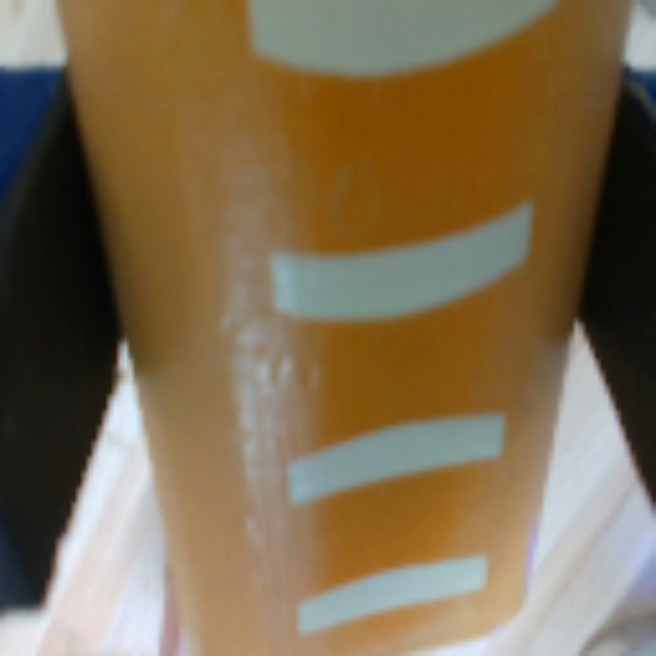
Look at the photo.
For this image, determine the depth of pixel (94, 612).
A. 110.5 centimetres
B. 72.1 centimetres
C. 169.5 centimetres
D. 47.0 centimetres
D
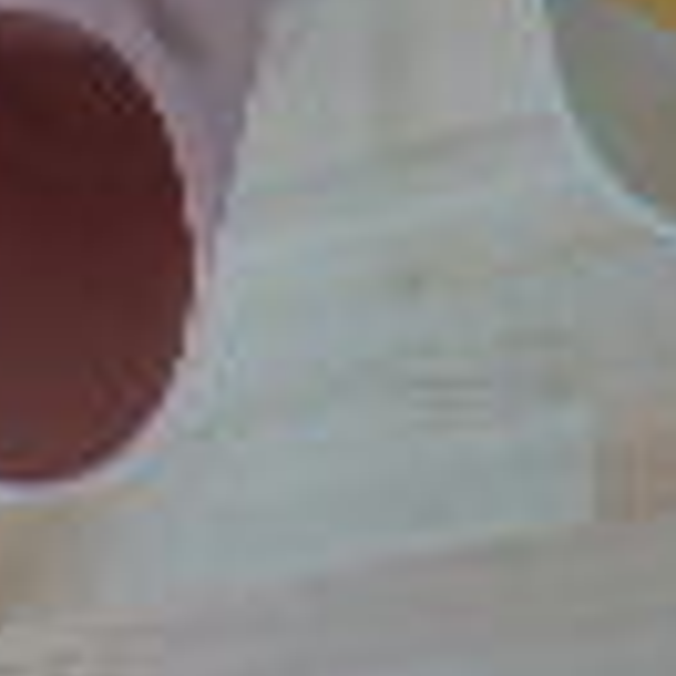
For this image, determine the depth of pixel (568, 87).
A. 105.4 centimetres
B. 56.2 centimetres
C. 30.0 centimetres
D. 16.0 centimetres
C
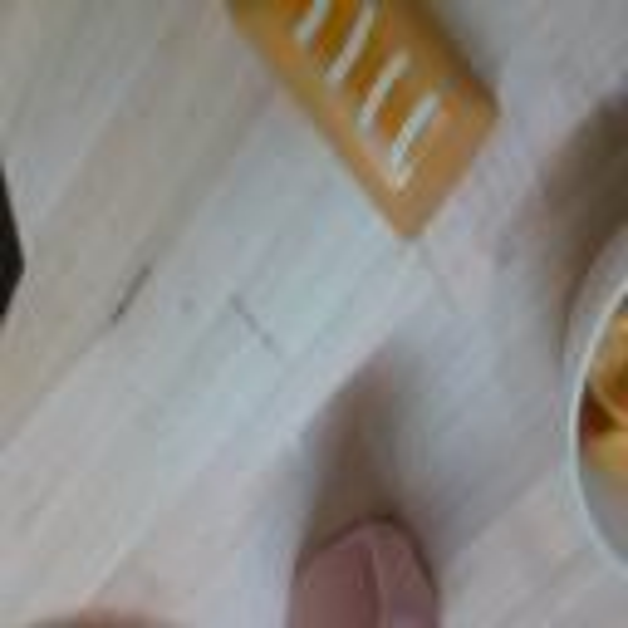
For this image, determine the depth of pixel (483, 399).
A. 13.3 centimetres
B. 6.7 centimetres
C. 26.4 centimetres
C
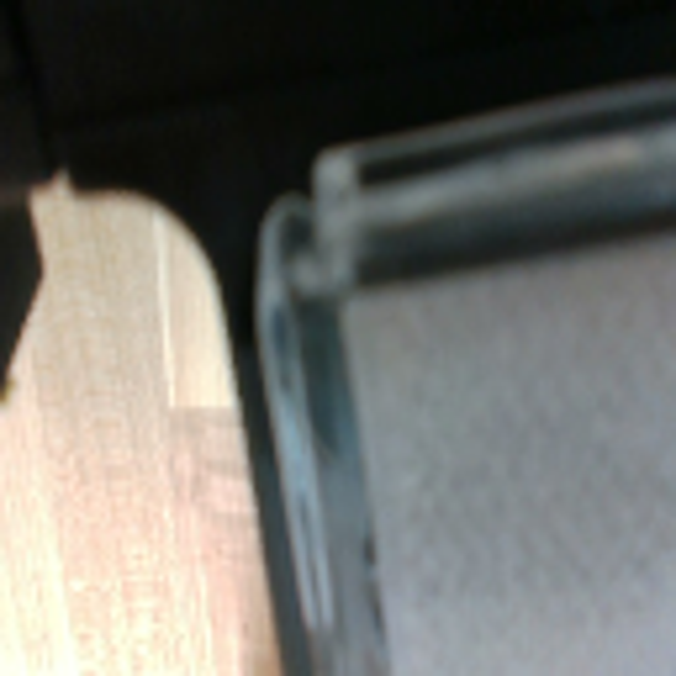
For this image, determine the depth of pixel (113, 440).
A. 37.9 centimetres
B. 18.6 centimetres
B
